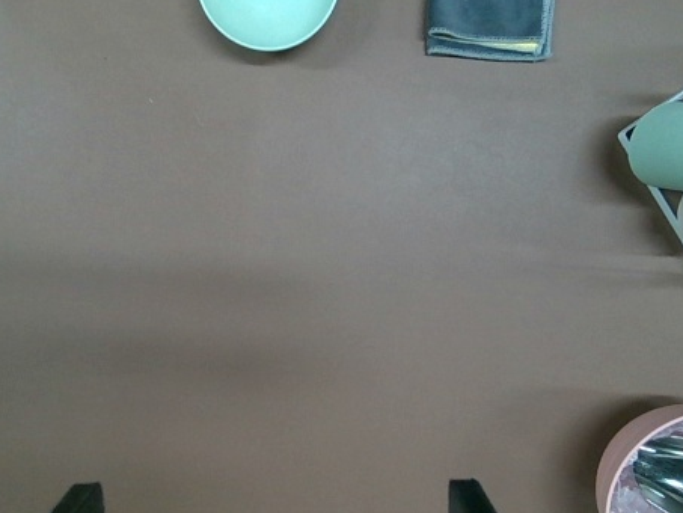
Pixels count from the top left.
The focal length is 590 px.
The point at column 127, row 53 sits 59.7 cm from the camera.
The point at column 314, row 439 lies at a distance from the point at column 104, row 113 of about 41.2 cm.
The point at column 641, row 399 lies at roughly 62.8 cm from the camera.
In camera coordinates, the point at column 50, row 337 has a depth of 62.2 cm.
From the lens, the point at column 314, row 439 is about 63.1 cm away.
